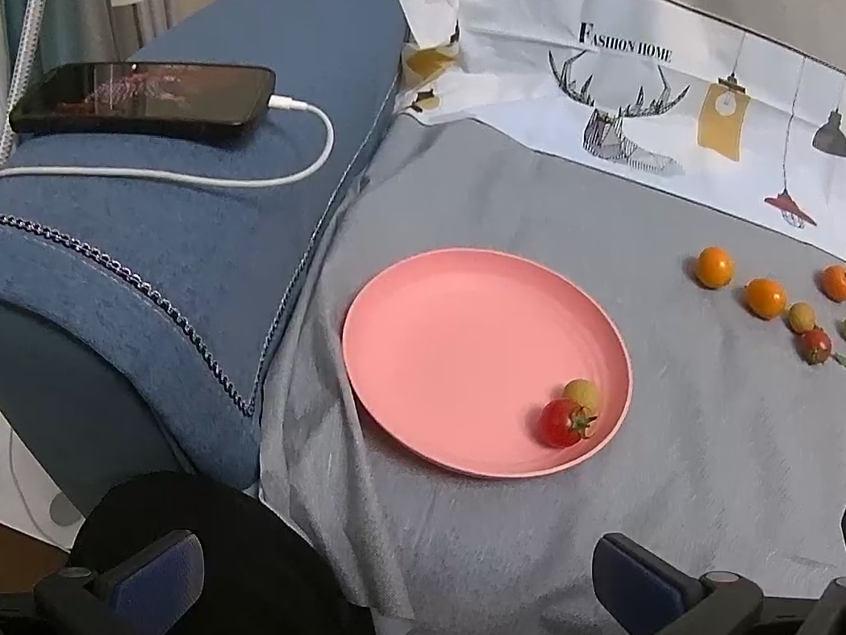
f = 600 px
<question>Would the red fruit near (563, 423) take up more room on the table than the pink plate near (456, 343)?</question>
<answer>No</answer>
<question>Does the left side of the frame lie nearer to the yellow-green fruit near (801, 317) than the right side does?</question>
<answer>No</answer>
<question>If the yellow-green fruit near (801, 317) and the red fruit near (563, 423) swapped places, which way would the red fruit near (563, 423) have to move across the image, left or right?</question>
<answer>Right</answer>
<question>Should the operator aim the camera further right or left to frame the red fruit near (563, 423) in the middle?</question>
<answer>Right</answer>
